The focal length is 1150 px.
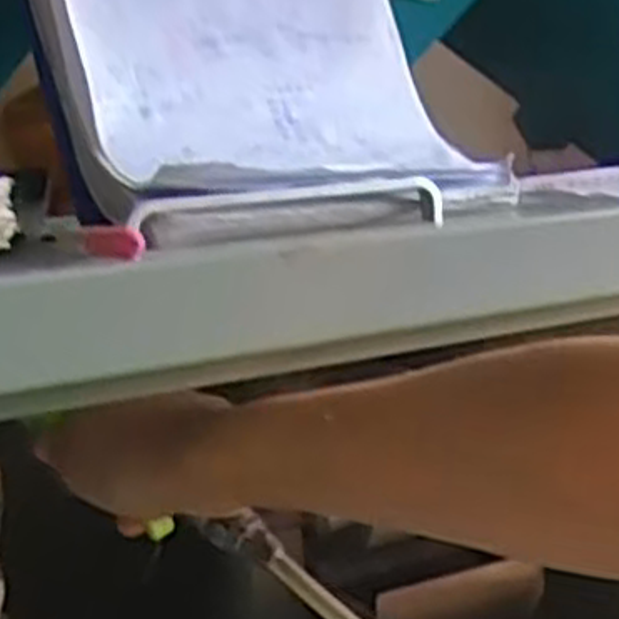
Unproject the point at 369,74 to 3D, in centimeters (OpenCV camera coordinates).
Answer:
(3.4, -13.3, 64.4)

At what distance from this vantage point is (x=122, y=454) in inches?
18.06

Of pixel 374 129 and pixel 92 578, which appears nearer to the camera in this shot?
pixel 374 129

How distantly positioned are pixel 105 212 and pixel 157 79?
0.08m

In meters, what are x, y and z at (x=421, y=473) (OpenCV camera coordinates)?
(0.038, 0.055, 0.393)

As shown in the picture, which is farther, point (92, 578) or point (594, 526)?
point (92, 578)

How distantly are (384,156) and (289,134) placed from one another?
55 millimetres

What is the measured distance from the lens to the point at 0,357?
387 mm

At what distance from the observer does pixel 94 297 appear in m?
0.40

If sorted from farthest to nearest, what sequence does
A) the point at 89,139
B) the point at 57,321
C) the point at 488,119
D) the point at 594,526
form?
the point at 488,119, the point at 89,139, the point at 57,321, the point at 594,526

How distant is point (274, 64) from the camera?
2.040 feet

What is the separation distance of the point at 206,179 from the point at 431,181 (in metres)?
0.12

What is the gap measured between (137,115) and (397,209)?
13.7 centimetres

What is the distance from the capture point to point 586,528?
36.1 centimetres

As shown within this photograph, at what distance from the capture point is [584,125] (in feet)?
3.50

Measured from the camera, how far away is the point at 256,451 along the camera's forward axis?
430mm

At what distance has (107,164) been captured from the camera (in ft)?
1.76

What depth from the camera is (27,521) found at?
72.9 centimetres

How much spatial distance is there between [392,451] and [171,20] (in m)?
0.30

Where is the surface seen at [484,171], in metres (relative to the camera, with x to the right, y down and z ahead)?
(0.092, -0.072, 0.598)

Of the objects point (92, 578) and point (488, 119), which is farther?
point (488, 119)

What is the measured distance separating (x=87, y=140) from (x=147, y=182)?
0.175ft

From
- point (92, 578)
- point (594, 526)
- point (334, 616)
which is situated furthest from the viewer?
point (92, 578)
